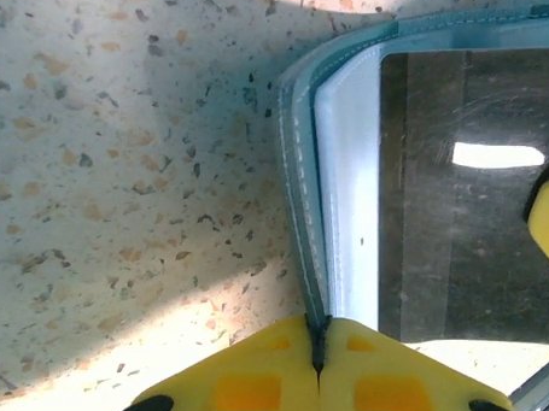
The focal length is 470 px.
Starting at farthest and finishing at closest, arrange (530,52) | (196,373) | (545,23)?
1. (545,23)
2. (530,52)
3. (196,373)

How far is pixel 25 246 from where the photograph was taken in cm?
8.2

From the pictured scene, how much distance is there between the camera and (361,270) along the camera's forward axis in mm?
115

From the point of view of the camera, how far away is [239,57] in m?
0.09

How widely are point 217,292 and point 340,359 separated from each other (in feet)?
0.14

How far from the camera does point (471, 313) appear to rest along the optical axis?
0.12 meters

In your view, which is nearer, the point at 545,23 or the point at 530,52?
the point at 530,52

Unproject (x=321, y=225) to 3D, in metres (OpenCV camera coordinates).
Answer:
(0.009, 0.004, 0.088)

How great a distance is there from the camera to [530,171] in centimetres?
10.5

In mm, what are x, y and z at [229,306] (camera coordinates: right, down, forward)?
(-10, 24, 113)

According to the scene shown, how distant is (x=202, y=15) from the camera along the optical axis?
0.08 meters

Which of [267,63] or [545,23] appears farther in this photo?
[545,23]

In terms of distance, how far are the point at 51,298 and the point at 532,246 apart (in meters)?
0.11

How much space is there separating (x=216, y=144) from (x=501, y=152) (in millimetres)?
64

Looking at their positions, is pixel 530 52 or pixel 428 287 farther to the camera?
pixel 428 287

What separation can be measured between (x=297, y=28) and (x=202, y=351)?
0.250ft

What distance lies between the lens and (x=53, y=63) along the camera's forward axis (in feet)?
0.24

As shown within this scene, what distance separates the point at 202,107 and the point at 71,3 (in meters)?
0.03

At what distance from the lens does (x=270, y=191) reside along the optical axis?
107 millimetres

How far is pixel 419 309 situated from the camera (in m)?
0.12

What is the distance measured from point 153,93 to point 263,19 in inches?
1.02

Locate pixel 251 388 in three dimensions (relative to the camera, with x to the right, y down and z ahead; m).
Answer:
(-0.003, 0.027, 0.072)

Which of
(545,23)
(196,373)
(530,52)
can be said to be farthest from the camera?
(545,23)
